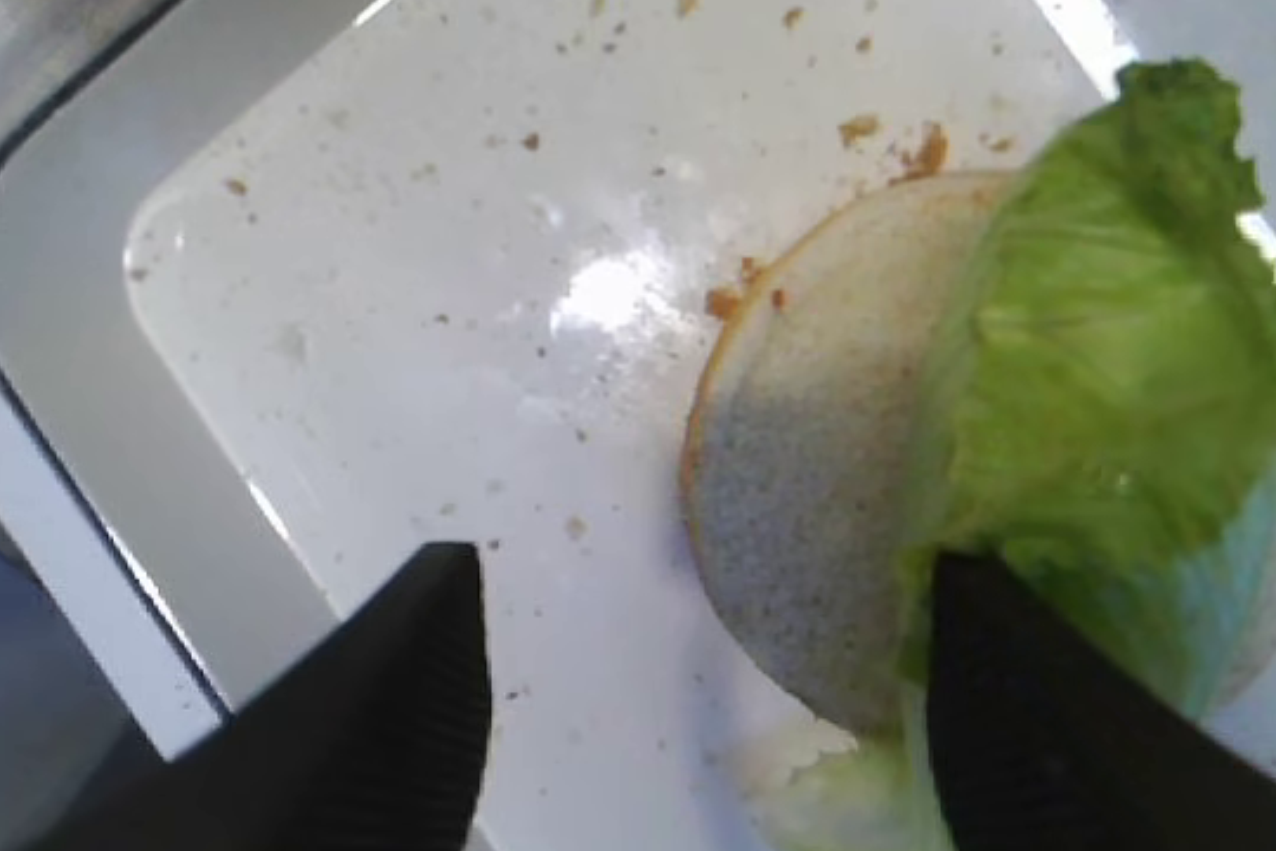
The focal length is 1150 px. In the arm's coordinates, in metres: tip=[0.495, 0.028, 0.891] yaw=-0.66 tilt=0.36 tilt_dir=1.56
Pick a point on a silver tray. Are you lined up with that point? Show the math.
Silver tray: at (90, 400)
Where the gripper would land: (786, 501)
Error right in the image ~ -0.119 m
Error up in the image ~ 0.009 m
Image right, in the arm's axes = (cos(yaw), sin(yaw)) = (cos(-0.66), sin(-0.66)) = (0.790, -0.613)
Image up, in the arm's axes = (-sin(yaw), cos(yaw)) = (0.613, 0.790)
Move = error right * image right + error up * image up = -0.119 * (0.790, -0.613) + 0.009 * (0.613, 0.790) = (-0.088, 0.080) m
New position = tip + move = (0.495, 0.028) + (-0.088, 0.080) = (0.407, 0.108) m
Length of the move = sqrt((-0.088)**2 + 0.080**2) = 0.119 m
Lined up (within 0.02 m)? 0.119 >= 0.02, so no
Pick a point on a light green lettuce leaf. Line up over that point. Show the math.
Light green lettuce leaf: at (1116, 353)
Where the gripper would land: (786, 501)
Error right in the image ~ 0.041 m
Error up in the image ~ 0.028 m
Image right, in the arm's axes = (cos(yaw), sin(yaw)) = (cos(-0.66), sin(-0.66)) = (0.790, -0.613)
Image up, in the arm's axes = (-sin(yaw), cos(yaw)) = (0.613, 0.790)
Move = error right * image right + error up * image up = 0.041 * (0.790, -0.613) + 0.028 * (0.613, 0.790) = (0.050, -0.003) m
New position = tip + move = (0.495, 0.028) + (0.050, -0.003) = (0.545, 0.025) m
Length of the move = sqrt(0.050**2 + (-0.003)**2) = 0.050 m
Already lined up (within 0.02 m)? 0.050 >= 0.02, so no
